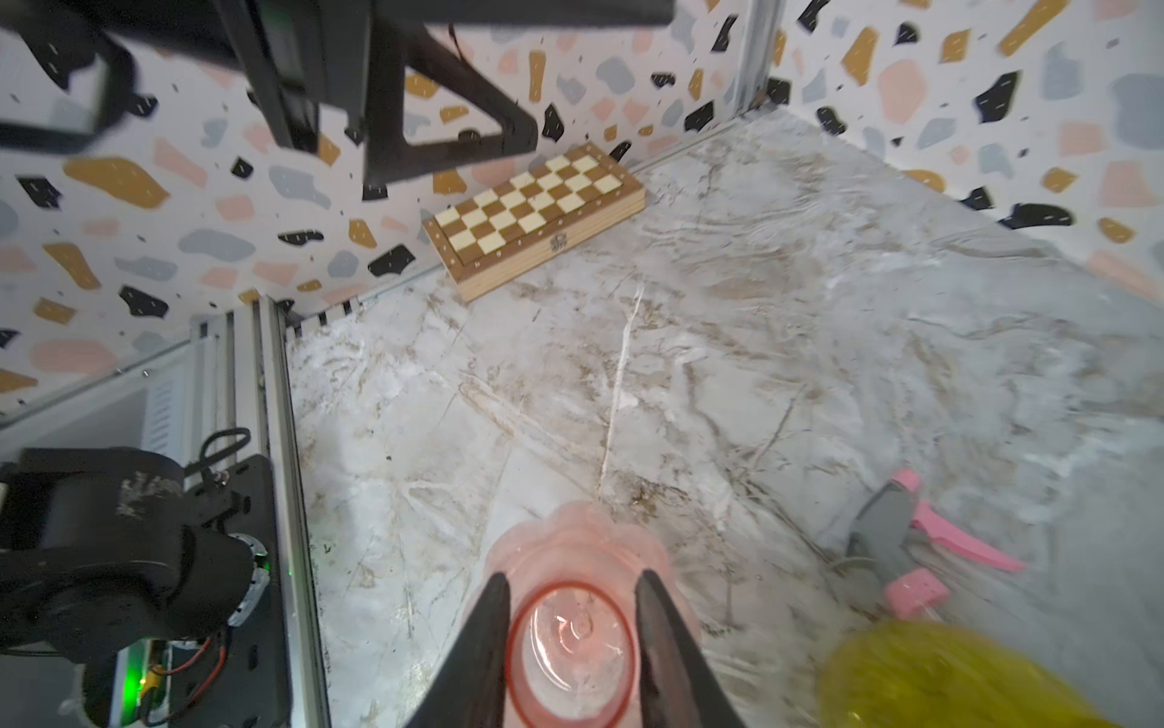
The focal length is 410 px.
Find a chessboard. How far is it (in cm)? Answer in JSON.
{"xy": [495, 236], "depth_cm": 45.5}
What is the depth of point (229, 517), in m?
0.33
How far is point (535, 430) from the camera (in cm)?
35.3
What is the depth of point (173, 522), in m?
0.23
